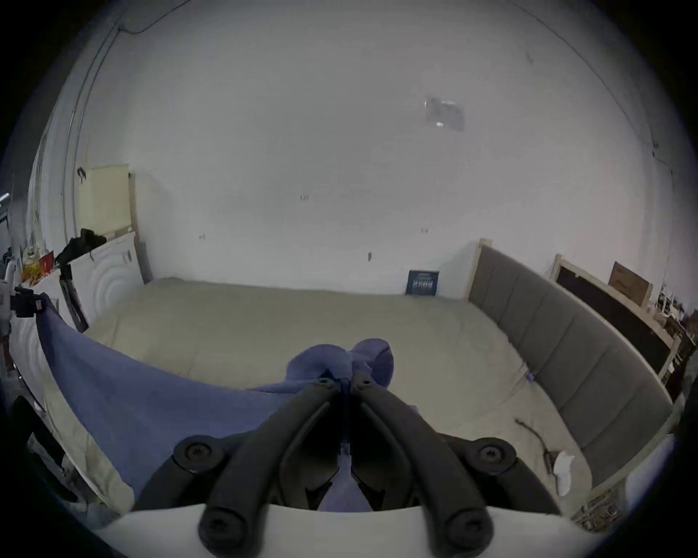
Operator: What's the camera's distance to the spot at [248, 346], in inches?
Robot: 24.8 inches
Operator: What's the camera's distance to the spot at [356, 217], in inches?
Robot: 38.5 inches
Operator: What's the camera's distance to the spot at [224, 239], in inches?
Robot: 40.2 inches
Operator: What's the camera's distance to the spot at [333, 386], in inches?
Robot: 3.5 inches
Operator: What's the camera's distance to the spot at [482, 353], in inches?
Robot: 24.0 inches
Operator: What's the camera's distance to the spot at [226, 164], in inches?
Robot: 34.0 inches
